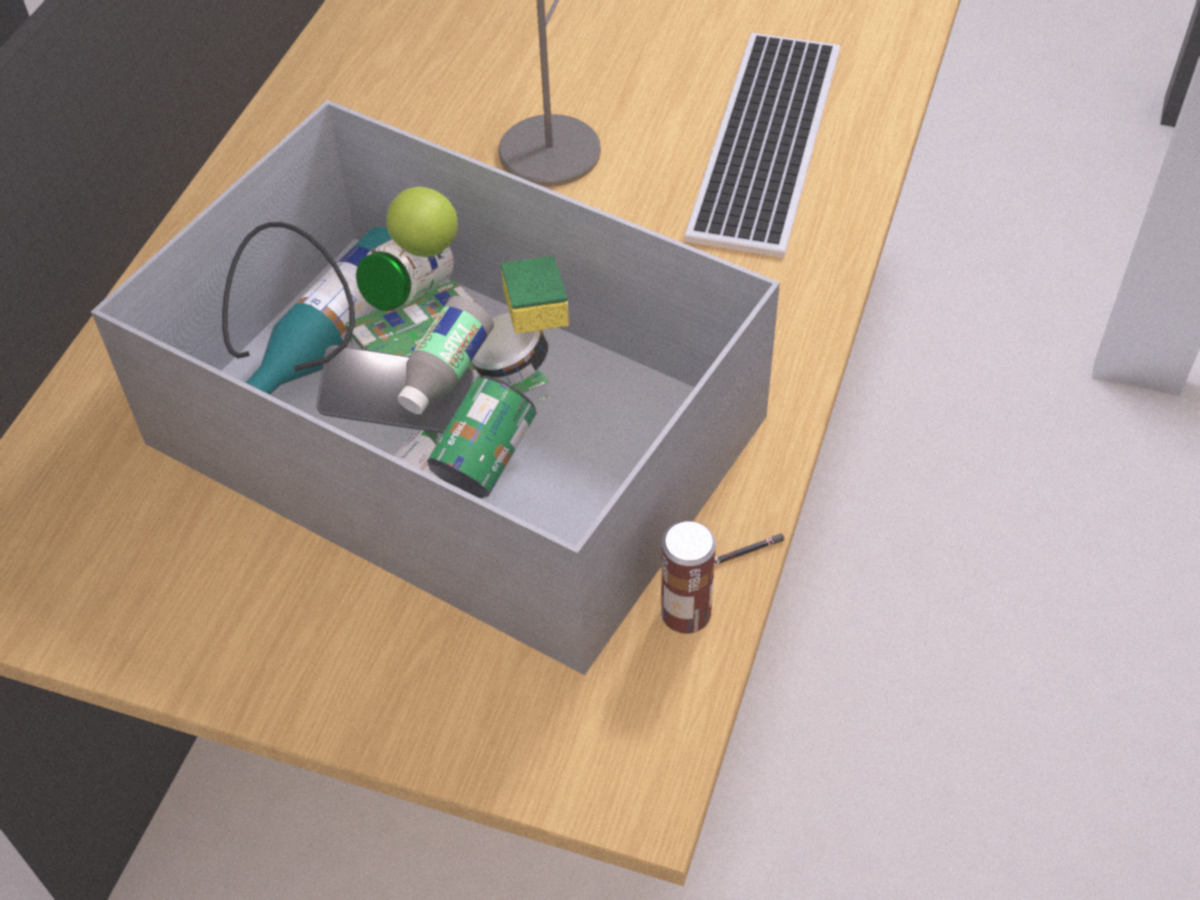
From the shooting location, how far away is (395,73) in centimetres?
218.2

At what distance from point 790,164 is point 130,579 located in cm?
99.2

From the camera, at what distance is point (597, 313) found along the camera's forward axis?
1.797 metres

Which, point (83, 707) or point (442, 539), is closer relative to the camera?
point (442, 539)

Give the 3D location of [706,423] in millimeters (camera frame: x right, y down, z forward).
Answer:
(110, -27, 1572)

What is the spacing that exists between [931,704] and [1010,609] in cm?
24.1

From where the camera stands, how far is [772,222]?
6.400 ft

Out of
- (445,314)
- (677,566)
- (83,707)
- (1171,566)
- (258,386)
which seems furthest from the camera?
(1171,566)

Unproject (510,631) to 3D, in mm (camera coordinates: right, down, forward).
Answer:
(-93, 188, 1582)

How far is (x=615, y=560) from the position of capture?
149.3 cm

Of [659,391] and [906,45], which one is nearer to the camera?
[659,391]

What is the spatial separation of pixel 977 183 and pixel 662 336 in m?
1.737

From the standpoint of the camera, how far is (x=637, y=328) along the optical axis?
1775 millimetres

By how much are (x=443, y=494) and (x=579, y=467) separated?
0.993 ft

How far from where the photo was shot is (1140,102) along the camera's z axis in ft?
11.238

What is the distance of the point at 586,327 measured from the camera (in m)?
1.828

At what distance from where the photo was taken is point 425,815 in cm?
238.7
